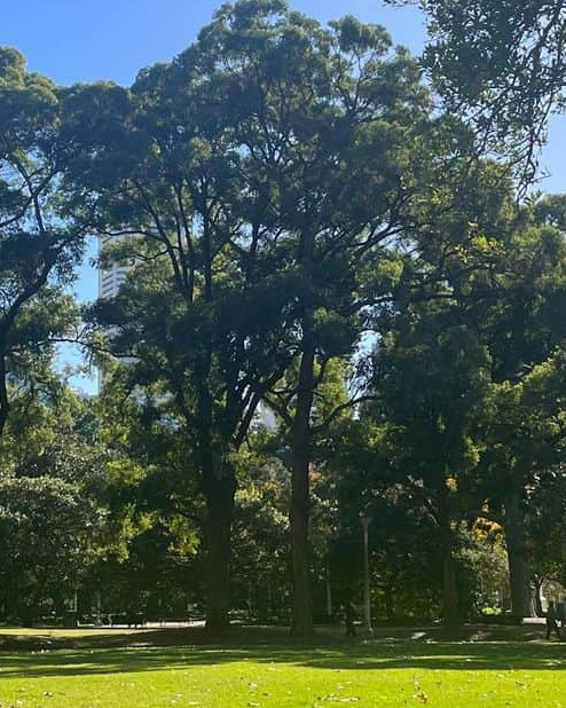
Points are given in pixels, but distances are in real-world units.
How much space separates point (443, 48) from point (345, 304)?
2613 centimetres

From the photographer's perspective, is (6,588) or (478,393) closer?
(478,393)

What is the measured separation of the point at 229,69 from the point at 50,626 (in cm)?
3732

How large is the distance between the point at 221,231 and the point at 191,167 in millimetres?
2293

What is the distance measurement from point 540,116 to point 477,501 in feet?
104

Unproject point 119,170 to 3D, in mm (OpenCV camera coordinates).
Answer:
(-4619, -5232, 33772)

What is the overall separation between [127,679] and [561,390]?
19.4 meters

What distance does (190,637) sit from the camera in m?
40.6

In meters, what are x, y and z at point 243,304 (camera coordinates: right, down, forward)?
(-1.07, -1.37, 32.39)

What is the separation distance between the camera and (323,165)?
34181mm

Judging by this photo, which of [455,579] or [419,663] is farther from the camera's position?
[455,579]

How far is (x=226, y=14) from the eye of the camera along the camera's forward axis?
35.3 meters

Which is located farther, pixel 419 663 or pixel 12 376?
pixel 12 376

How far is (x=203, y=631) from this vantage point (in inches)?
1578

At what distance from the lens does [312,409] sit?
135 feet

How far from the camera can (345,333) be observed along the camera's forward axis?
32.4 metres

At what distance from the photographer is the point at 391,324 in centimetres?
3484

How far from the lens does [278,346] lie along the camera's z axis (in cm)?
3462

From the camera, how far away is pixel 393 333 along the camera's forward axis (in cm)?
3472

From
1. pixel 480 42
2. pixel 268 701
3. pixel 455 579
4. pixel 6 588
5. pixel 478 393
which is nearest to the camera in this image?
pixel 480 42

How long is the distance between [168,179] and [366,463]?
10.8 metres

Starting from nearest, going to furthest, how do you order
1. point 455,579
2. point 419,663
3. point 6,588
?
1. point 419,663
2. point 455,579
3. point 6,588

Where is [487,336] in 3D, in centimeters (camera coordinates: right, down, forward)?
(661, -58, 3789)
